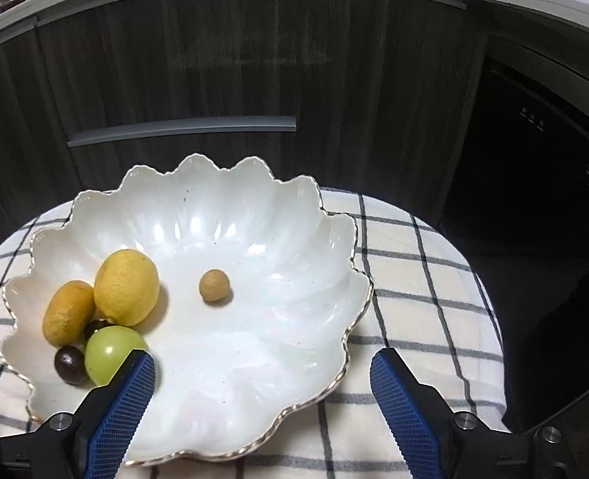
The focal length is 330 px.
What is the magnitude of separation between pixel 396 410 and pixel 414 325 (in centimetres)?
20.4

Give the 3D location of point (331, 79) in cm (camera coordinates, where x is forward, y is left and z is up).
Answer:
(65.1, -8.5, 33.8)

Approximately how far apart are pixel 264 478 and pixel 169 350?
0.121m

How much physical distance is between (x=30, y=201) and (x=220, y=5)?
808mm

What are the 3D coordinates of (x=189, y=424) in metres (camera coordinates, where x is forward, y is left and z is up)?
(0.189, 0.068, -0.122)

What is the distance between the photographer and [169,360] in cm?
23.1

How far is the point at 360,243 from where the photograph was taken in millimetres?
343

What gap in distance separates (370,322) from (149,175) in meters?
0.256

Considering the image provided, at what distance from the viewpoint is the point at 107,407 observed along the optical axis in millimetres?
69

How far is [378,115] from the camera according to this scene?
706 mm

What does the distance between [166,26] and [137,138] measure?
11.22 inches

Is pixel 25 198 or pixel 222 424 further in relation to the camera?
pixel 25 198

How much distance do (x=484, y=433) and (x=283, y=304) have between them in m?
0.220

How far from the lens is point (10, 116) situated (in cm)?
60.8

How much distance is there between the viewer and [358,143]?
2.479 ft

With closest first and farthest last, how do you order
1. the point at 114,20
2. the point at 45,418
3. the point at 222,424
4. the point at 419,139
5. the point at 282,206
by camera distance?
the point at 45,418 → the point at 222,424 → the point at 282,206 → the point at 114,20 → the point at 419,139

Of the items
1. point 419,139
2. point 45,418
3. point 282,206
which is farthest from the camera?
point 419,139

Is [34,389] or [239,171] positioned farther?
[239,171]

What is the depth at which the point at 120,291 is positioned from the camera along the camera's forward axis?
21.7 centimetres

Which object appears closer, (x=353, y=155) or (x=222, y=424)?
(x=222, y=424)

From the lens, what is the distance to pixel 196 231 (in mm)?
328

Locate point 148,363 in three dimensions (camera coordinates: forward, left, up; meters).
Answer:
(0.099, 0.049, -0.042)

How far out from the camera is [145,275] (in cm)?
23.3
